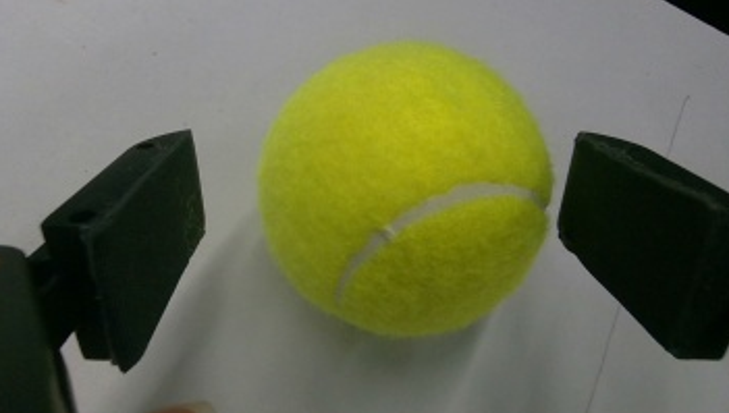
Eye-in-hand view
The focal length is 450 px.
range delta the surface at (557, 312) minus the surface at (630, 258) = 5.8cm
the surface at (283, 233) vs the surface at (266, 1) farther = the surface at (266, 1)
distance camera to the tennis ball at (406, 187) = 7.7cm
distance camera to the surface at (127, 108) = 13.8cm
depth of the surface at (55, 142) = 12.8cm
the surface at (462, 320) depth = 9.4cm
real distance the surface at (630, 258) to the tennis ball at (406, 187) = 4.4cm
